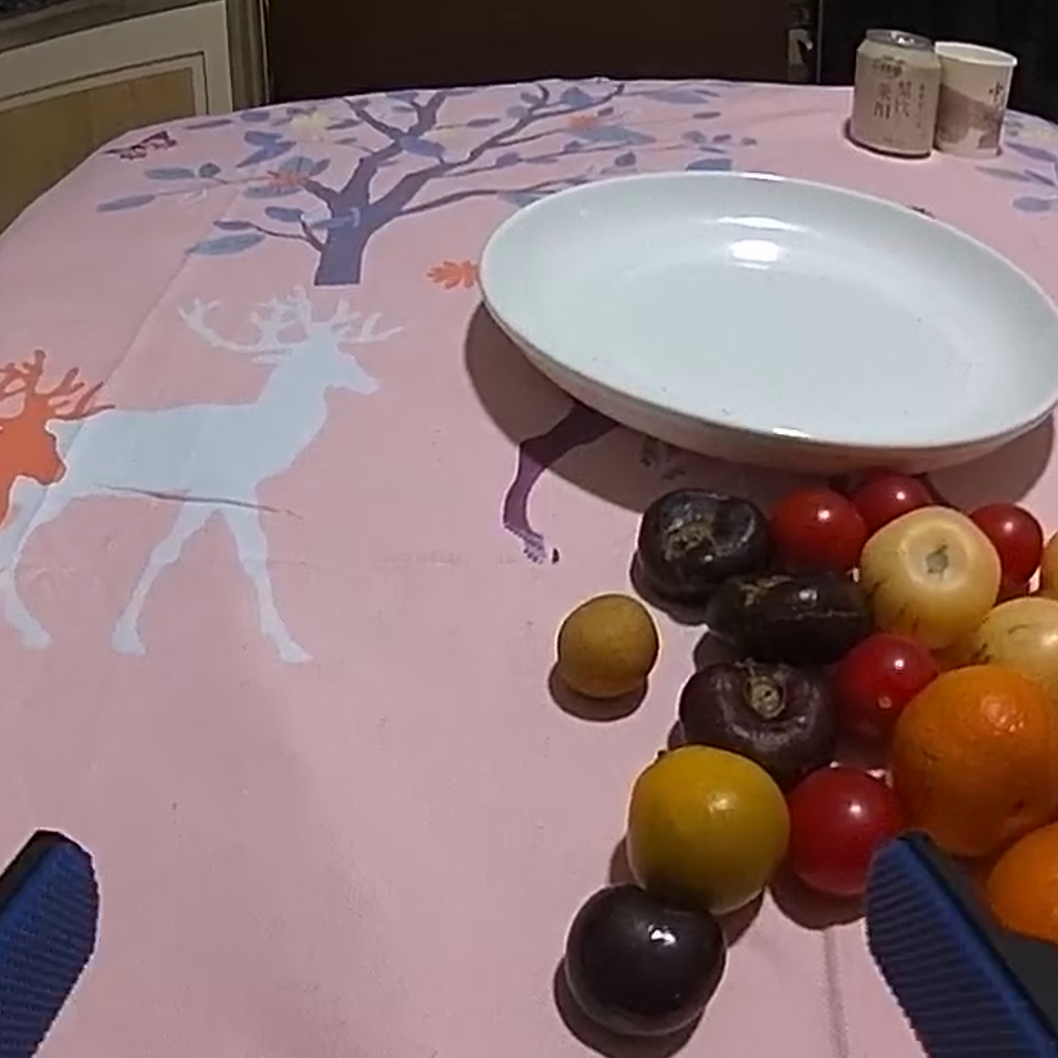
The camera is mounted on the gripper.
Query: Give your best guess for how wide the small yellow fruit @ column 607, row 639 is. Reply in plain English.
Result: The width of the small yellow fruit @ column 607, row 639 is 2.7 cm.
Query: What's the range from the camera to the paper cup? Reply in plain English.
Result: The distance from the camera to the paper cup is 57.6 cm.
Query: What's the z-distance of the yellow-green fruit @ column 708, row 818 from the camera? Reply in plain English.
Result: From the viewpoint of this photo, the yellow-green fruit @ column 708, row 818 is 19.1 cm away.
Query: Distance from camera: which is greater, the white oval plate or the small yellow fruit @ column 607, row 639? Reply in plain English.
Result: Measured from the camera, the farther of the white oval plate and the small yellow fruit @ column 607, row 639 is the white oval plate.
Query: What is the true 3D distance from the paper cup @ column 971, row 107 to the yellow-green fruit @ column 708, row 818? Reply in plain English.
Result: Measured point to point, the paper cup @ column 971, row 107 and the yellow-green fruit @ column 708, row 818 are 64.9 cm apart.
